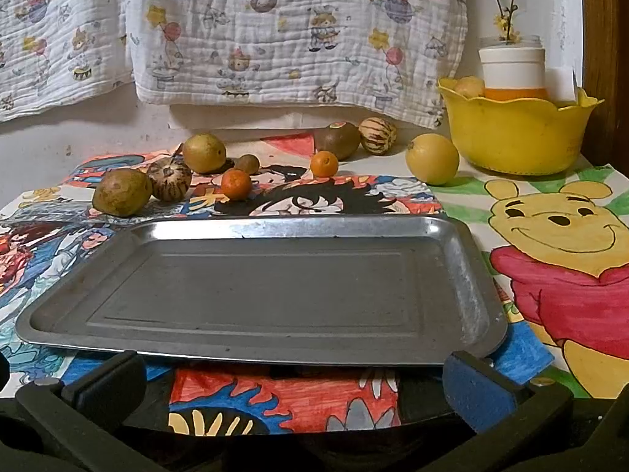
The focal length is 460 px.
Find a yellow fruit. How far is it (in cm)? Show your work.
Position in the image: (205, 154)
Endpoints: (201, 134), (207, 173)
Size in the image = sqrt((207 - 201)^2 + (173 - 134)^2) = 39 px
Physical size: about 5.2 cm
Depth = focal length * physical size / size in the image = 460 * 5.2 / 39 = 61.3 cm
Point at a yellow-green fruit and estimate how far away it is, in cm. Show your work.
Position in the image: (430, 157)
Endpoints: (423, 181), (442, 135)
Size in the image = sqrt((442 - 423)^2 + (181 - 135)^2) = 50 px
Physical size: about 5.5 cm
Depth = focal length * physical size / size in the image = 460 * 5.5 / 50 = 50.6 cm
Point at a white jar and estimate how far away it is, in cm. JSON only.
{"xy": [512, 66], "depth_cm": 45.4}
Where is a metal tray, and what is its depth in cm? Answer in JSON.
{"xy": [345, 291], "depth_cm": 30.8}
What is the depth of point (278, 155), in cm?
64.6
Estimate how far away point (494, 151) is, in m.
0.483
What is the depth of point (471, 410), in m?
0.105
